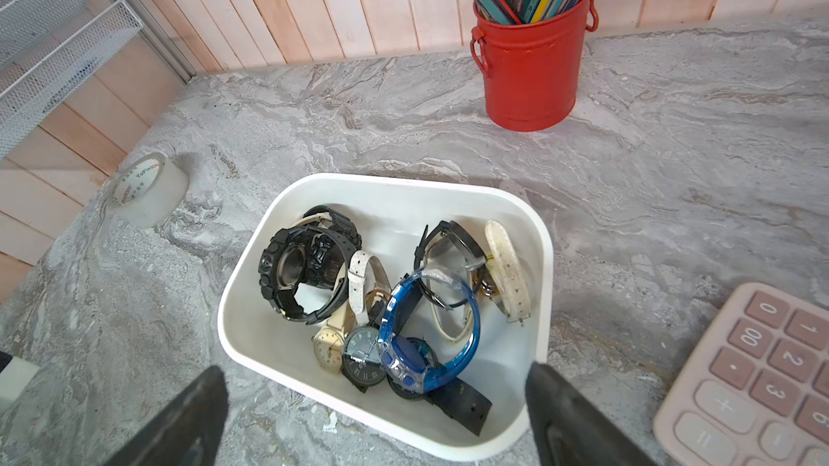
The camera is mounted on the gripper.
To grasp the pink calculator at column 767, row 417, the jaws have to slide right.
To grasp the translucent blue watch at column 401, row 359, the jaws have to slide right.
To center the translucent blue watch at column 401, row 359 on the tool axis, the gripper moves 1 cm to the right and 11 cm down.
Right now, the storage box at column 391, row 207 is 23 cm from the gripper tips.
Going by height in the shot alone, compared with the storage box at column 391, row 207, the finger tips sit lower.
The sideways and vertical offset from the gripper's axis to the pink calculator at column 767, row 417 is 21 cm to the right and 9 cm down.
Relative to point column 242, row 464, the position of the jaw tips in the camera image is higher.
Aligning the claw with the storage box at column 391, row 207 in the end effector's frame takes 1 cm to the right and 6 cm down.
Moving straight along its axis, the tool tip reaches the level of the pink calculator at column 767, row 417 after 5 cm.
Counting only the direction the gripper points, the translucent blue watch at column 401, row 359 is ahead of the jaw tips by 10 cm.
